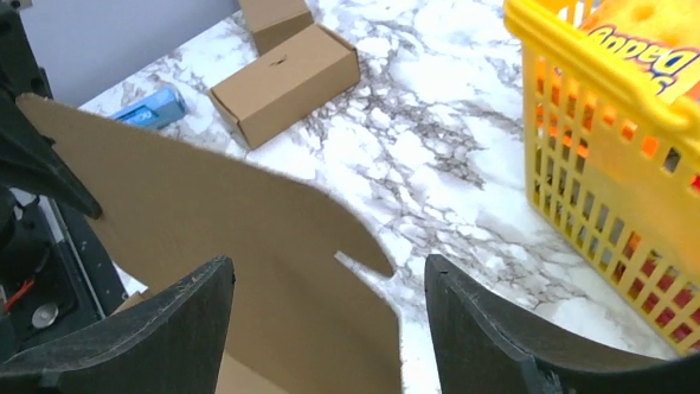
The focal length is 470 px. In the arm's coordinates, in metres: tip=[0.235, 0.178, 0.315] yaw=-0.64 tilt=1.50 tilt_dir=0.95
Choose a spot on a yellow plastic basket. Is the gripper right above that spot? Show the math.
Yellow plastic basket: pixel (623, 165)
Going straight down, the gripper lands at: (350, 318)
Error right in the picture ≈ 0.168 m
Error up in the picture ≈ 0.125 m
Picture right, in the arm's axes = (cos(yaw), sin(yaw)) = (cos(-0.64), sin(-0.64)) = (0.802, -0.597)
Picture up, in the arm's axes = (-sin(yaw), cos(yaw)) = (0.597, 0.802)
Move = error right × picture right + error up × picture up = 0.168 × (0.802, -0.597) + 0.125 × (0.597, 0.802) = (0.209, 0.000) m
Target = tip + move = (0.235, 0.178) + (0.209, 0.000) = (0.444, 0.178) m
Distance to move = √(0.209² + 0.000²) = 0.209 m
Lined up (within 0.02 m)? 0.209 ≥ 0.02, so no
